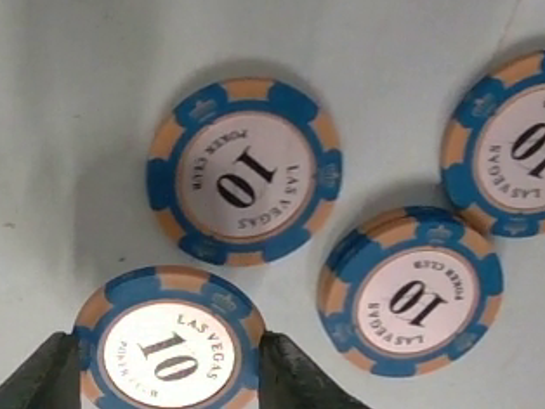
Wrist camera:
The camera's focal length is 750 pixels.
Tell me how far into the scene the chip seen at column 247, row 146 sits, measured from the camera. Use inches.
5.8
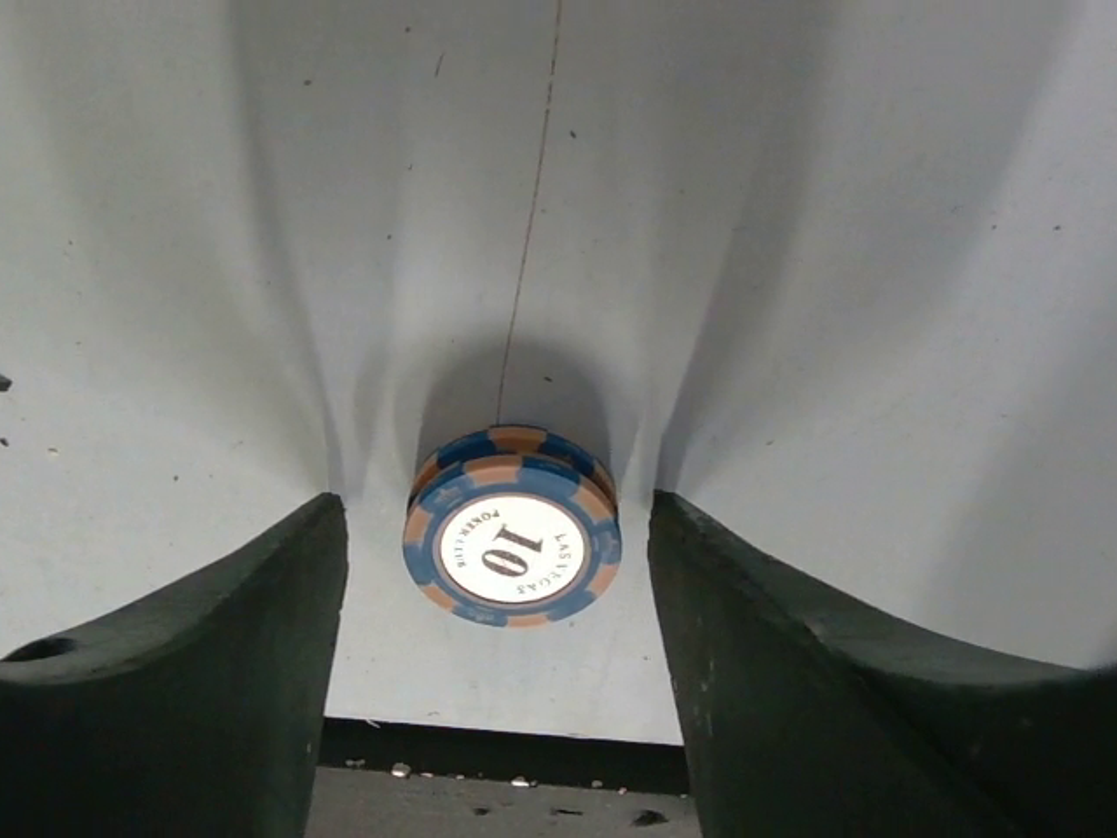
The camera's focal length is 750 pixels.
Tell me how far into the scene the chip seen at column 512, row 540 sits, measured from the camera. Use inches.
5.3
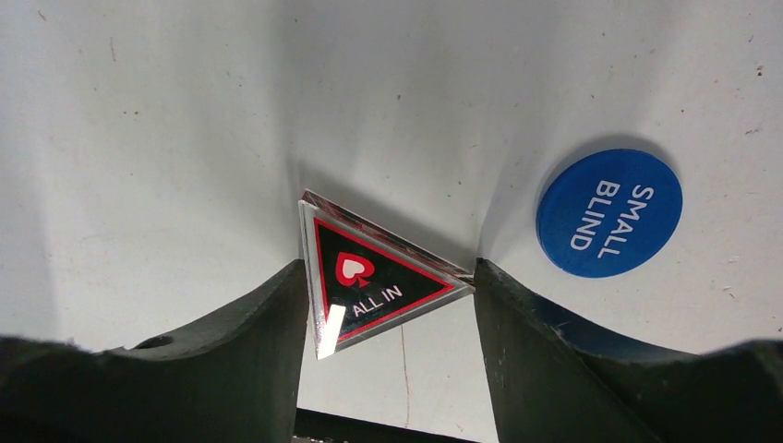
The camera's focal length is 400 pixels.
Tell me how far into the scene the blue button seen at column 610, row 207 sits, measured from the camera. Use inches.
5.3
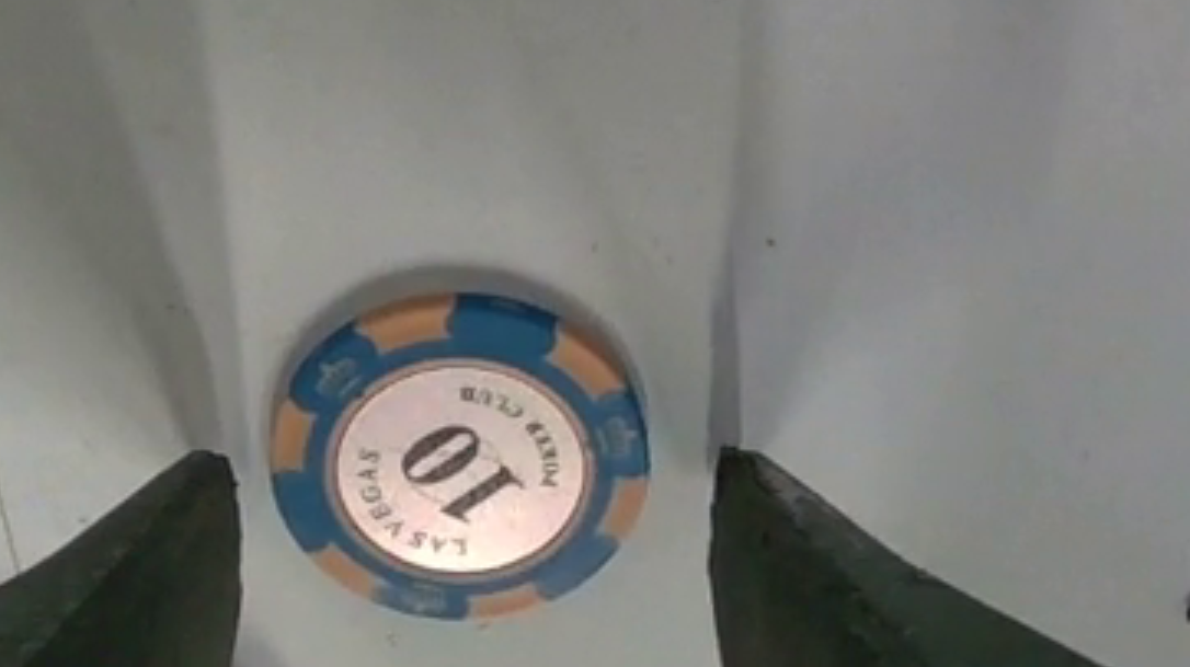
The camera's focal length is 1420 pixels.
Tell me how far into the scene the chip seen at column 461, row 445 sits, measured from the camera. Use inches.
5.9
